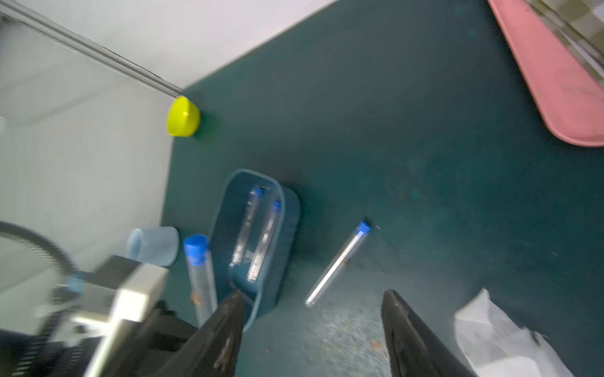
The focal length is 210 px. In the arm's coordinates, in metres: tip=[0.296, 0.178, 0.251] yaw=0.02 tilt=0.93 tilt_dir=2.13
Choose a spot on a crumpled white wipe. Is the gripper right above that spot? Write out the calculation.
Crumpled white wipe: pixel (500, 339)
Going straight down, the gripper lands at: (409, 271)
Offset right in the image ≈ 0.080 m
Offset up in the image ≈ -0.059 m
Image right, in the arm's axes = (cos(yaw), sin(yaw)) = (cos(0.02), sin(0.02)) = (1.000, 0.020)
Image up, in the arm's axes = (-sin(yaw), cos(yaw)) = (-0.020, 1.000)
Move = offset right * image right + offset up * image up = 0.080 * (1.000, 0.020) + (-0.059) * (-0.020, 1.000) = (0.081, -0.057) m
New position = tip + move = (0.296, 0.178) + (0.081, -0.057) = (0.377, 0.121) m
Length of the move = sqrt(0.081^2 + (-0.057)^2) = 0.099 m
Lined up (within 0.02 m)? 0.099 >= 0.02, so no
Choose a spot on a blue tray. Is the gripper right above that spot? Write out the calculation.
Blue tray: pixel (291, 221)
Going straight down, the gripper lands at: (409, 271)
Offset right in the image ≈ -0.170 m
Offset up in the image ≈ 0.067 m
Image right, in the arm's axes = (cos(yaw), sin(yaw)) = (cos(0.02), sin(0.02)) = (1.000, 0.020)
Image up, in the arm's axes = (-sin(yaw), cos(yaw)) = (-0.020, 1.000)
Move = offset right * image right + offset up * image up = -0.170 * (1.000, 0.020) + 0.067 * (-0.020, 1.000) = (-0.171, 0.064) m
New position = tip + move = (0.296, 0.178) + (-0.171, 0.064) = (0.125, 0.242) m
Length of the move = sqrt((-0.171)^2 + 0.064^2) = 0.183 m
Lined up (within 0.02 m)? 0.183 >= 0.02, so no
